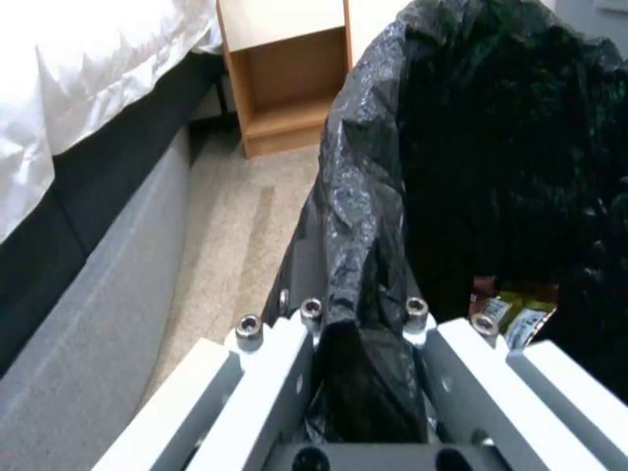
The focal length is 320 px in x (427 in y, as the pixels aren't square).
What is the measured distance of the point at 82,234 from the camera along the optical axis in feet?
1.54

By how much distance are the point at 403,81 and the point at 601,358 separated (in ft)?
0.63

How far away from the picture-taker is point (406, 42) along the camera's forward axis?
140 millimetres

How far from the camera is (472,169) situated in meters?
0.19

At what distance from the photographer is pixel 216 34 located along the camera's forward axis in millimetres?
991

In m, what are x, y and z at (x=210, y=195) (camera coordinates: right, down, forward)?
(-0.318, -0.093, 0.996)

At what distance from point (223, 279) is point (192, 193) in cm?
40.5

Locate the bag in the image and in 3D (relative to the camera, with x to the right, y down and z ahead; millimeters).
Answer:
(517, 314), at (140, 41, 217)

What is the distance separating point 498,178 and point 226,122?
4.486 ft

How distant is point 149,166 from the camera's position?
0.69 meters

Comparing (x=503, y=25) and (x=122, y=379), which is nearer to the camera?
(x=503, y=25)

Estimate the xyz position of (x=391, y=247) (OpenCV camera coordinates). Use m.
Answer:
(0.025, 0.003, 0.100)

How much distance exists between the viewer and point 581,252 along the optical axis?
0.20m

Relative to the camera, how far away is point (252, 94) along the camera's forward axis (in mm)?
1284

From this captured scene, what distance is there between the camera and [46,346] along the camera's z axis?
0.37 meters

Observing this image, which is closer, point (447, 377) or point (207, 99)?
point (447, 377)

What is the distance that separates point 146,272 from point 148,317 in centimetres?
6.1

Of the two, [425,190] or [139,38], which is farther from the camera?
[139,38]
